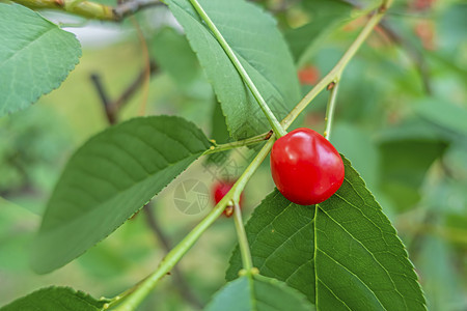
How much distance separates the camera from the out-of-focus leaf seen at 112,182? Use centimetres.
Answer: 19 centimetres
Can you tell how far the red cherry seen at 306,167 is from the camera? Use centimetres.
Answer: 14 centimetres
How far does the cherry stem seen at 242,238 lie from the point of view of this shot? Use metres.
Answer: 0.14 metres
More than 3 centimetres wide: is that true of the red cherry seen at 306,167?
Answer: No
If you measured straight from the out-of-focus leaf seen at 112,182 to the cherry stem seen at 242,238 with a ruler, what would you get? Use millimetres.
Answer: 59 millimetres
